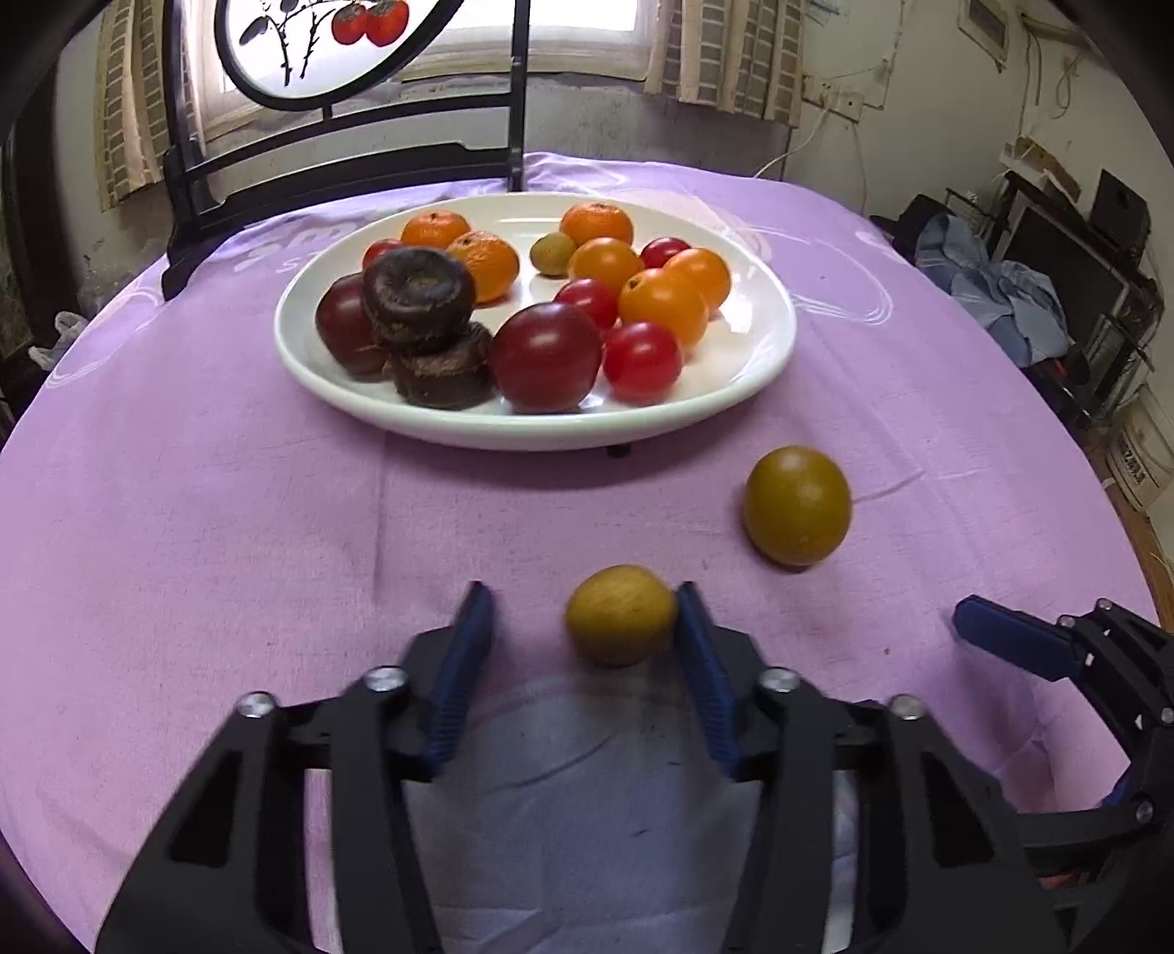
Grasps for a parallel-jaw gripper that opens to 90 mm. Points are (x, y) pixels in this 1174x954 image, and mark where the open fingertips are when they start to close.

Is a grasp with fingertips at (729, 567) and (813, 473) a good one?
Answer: Yes

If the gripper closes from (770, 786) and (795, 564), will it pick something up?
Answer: No

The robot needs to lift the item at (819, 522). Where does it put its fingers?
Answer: [[693, 546], [867, 538]]

